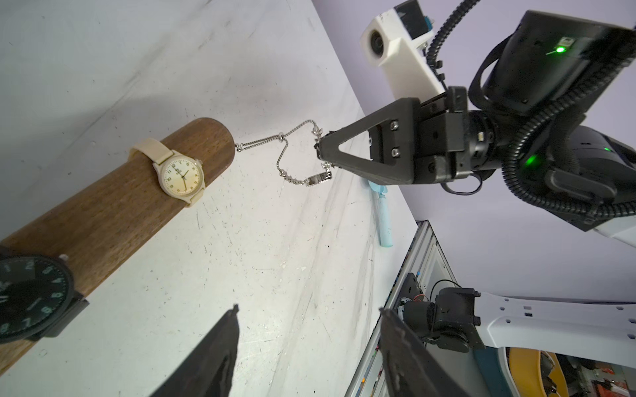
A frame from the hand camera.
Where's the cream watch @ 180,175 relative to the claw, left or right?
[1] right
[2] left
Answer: 2
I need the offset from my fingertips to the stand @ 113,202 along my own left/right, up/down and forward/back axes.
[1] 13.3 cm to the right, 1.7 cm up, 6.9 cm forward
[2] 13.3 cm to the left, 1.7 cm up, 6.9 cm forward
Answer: 2
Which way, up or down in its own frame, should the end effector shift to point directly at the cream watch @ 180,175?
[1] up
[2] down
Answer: 1
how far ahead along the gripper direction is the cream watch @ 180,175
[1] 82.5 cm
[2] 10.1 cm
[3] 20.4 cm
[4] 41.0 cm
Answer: 2
